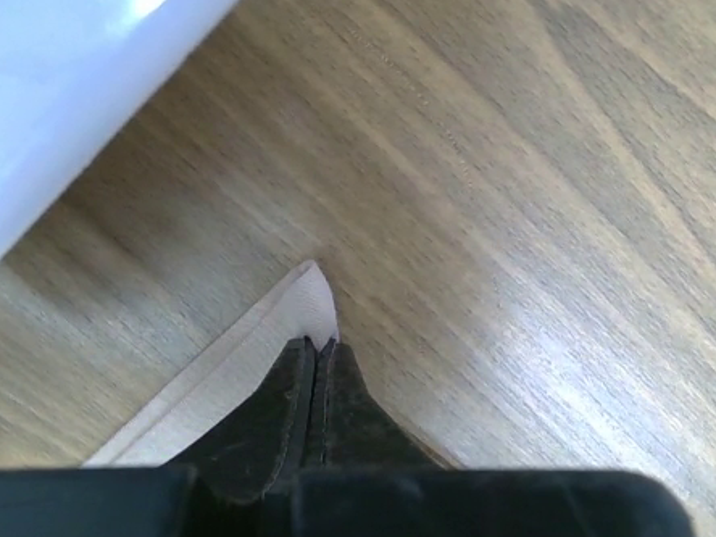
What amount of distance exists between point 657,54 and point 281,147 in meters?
0.086

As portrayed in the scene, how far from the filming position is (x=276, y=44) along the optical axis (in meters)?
0.140

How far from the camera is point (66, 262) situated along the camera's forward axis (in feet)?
0.483

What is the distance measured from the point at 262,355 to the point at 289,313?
12mm

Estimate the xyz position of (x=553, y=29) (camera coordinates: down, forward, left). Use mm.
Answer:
(-53, 141, -43)

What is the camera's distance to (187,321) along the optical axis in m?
0.150

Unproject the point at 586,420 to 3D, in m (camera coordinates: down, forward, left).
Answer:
(0.037, 0.155, -0.056)

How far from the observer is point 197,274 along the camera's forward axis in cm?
14.8

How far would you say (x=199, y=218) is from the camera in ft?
0.479

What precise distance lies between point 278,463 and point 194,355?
0.079m

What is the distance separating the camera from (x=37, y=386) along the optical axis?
0.152m

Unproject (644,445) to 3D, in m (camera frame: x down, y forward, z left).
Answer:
(0.044, 0.157, -0.071)

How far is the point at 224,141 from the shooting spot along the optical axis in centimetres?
14.3

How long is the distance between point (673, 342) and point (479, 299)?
0.049 meters

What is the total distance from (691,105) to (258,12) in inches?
3.89

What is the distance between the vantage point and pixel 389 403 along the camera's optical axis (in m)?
0.154

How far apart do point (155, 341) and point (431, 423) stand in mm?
70

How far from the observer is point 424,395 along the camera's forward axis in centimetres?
15.4
